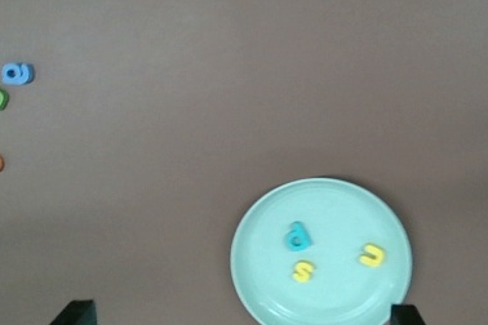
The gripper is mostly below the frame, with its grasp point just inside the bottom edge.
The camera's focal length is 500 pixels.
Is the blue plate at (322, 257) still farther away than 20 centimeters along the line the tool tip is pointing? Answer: Yep
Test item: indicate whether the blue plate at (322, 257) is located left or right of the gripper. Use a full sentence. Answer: The side of the gripper that the blue plate at (322, 257) is on is the right.
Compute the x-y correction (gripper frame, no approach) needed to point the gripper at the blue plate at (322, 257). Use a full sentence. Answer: The sideways and vertical offset from the gripper's axis to the blue plate at (322, 257) is 6.2 centimeters to the right and 12.9 centimeters down.
